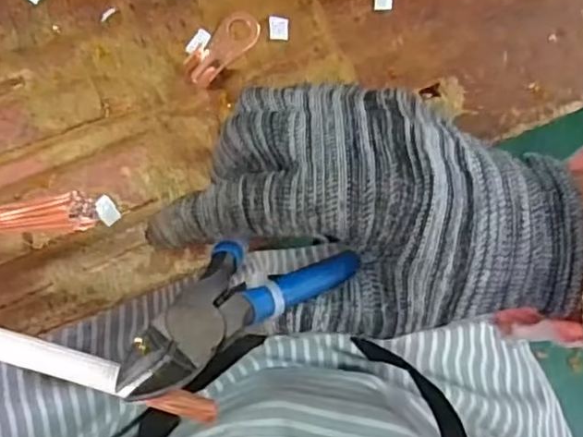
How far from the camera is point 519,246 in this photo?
0.222 meters

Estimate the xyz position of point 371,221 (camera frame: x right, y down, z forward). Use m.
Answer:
(0.024, 0.000, 0.200)

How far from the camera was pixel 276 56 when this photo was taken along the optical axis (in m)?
0.296

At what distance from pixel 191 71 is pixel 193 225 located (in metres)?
0.105

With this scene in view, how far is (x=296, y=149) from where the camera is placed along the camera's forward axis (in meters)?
0.212

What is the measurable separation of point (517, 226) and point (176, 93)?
15.5 cm

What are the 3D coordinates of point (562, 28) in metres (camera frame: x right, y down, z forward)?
(0.127, -0.092, 0.319)

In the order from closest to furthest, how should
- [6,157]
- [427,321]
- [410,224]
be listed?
[410,224], [427,321], [6,157]

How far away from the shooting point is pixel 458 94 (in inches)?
12.11

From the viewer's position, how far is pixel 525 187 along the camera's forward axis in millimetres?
232

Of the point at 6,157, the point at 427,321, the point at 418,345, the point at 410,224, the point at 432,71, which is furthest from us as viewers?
the point at 418,345

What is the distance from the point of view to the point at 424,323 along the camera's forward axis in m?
0.225

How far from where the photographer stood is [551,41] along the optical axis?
31.7 centimetres

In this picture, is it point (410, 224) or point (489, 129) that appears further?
point (489, 129)

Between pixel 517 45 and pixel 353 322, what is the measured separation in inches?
6.88

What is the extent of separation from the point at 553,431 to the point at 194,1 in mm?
376

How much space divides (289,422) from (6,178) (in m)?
0.199

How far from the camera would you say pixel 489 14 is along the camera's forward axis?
314mm

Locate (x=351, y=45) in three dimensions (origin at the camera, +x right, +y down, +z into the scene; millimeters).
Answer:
(28, -82, 301)

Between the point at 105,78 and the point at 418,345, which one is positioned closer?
the point at 105,78

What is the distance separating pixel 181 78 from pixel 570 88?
0.184m

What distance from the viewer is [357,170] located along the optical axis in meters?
0.201

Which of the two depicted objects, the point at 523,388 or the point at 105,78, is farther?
the point at 523,388
